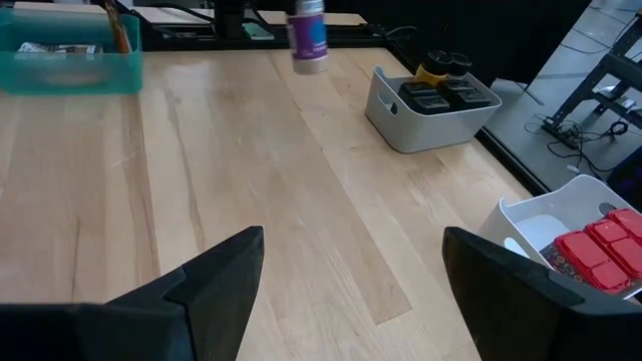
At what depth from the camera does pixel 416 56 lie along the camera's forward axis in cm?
73.9

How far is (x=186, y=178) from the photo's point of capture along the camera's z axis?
407 millimetres

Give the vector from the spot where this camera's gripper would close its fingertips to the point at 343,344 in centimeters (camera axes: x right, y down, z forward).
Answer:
(0.9, 13.8, 20.3)

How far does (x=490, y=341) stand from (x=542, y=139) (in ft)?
9.01

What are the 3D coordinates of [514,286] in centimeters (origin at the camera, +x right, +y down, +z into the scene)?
(4.2, 2.3, 7.2)

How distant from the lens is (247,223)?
381mm

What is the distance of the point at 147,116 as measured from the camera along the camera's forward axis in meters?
0.47

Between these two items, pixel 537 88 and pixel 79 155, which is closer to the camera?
pixel 79 155

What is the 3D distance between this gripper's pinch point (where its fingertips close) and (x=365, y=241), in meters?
0.30

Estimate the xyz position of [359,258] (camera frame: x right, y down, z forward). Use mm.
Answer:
(42, 88, 379)

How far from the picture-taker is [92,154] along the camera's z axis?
1.325ft

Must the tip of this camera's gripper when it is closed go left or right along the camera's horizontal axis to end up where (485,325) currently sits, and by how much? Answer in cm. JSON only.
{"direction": "right", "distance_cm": 3.1}

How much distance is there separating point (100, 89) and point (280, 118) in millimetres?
269

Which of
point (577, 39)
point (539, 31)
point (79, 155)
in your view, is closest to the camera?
point (79, 155)

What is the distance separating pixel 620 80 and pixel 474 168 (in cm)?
288.3

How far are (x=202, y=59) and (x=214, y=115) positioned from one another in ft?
0.55

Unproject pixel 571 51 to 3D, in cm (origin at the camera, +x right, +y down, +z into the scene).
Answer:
(283.0, -149.6, 367.7)

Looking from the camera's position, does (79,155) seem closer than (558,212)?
Yes

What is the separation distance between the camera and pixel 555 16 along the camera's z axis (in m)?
2.32

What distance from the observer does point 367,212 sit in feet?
1.41

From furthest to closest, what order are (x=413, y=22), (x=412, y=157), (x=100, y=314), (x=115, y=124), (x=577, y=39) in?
1. (x=577, y=39)
2. (x=413, y=22)
3. (x=412, y=157)
4. (x=115, y=124)
5. (x=100, y=314)

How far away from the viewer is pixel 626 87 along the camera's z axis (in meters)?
2.44

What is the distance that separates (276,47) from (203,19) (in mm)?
169

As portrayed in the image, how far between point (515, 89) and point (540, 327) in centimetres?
328.6

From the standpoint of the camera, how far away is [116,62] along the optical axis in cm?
45.9

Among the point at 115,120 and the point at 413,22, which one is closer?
the point at 115,120

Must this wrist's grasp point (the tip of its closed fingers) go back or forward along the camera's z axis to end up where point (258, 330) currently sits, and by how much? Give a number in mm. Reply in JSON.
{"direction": "forward", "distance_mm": 196}
